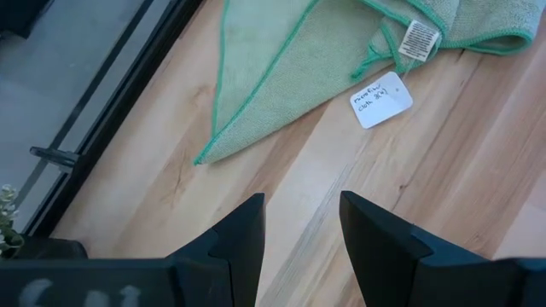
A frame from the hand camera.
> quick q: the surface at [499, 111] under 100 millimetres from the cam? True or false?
False.
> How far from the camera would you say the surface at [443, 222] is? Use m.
Estimated at 0.222 metres.
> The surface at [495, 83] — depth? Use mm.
About 234 millimetres from the camera.
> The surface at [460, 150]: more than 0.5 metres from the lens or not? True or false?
False.
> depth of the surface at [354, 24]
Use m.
Estimated at 0.287 metres.
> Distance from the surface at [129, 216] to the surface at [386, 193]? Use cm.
Looks like 28.0 centimetres.
